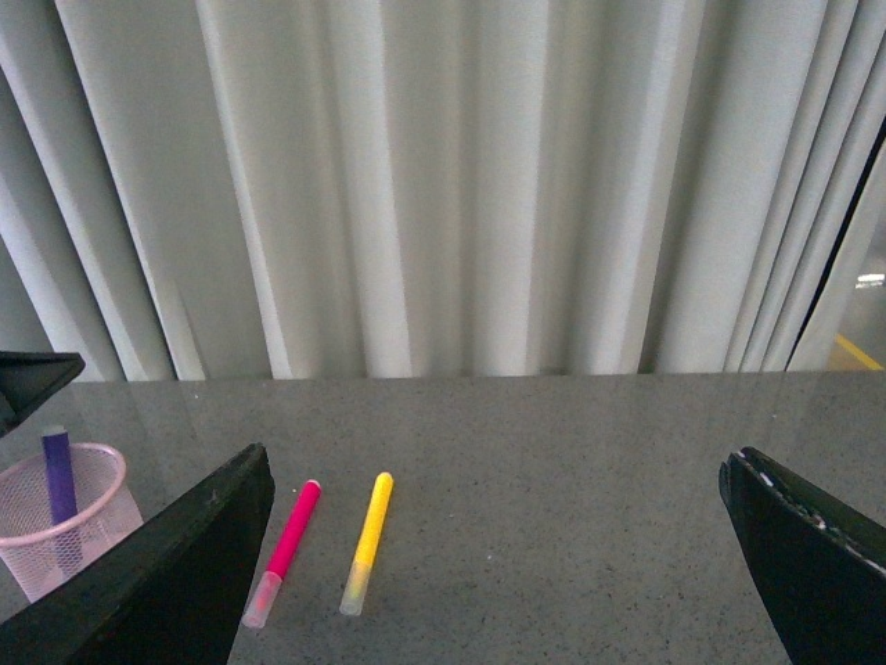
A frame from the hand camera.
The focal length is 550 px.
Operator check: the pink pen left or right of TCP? left
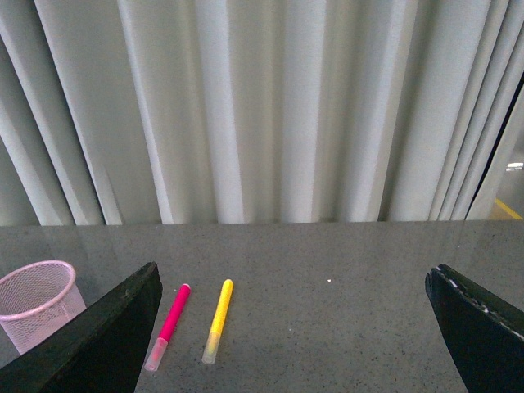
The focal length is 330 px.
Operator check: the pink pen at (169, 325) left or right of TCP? left
